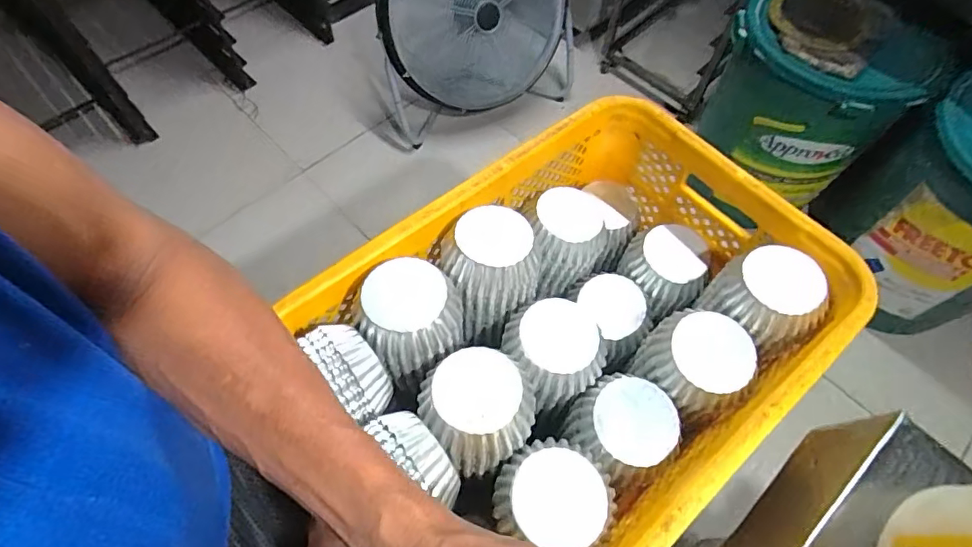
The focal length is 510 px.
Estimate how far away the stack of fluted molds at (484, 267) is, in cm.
53.9
